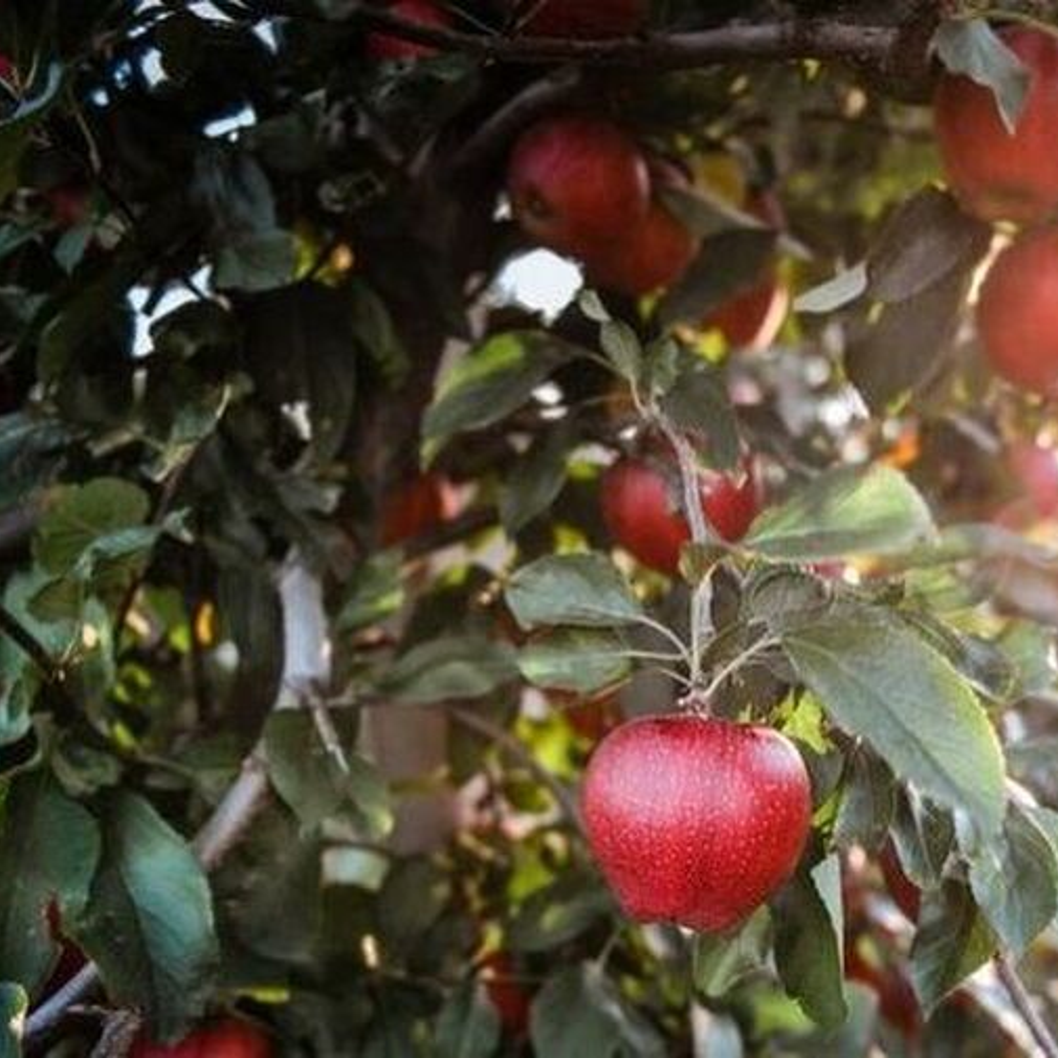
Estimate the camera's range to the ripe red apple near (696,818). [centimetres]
approximately 74.2 cm
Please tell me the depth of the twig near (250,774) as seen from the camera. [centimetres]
approximately 90.0 cm
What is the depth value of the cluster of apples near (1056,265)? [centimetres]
approximately 94.6 cm
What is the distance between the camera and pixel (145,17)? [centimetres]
approximately 83.1 cm
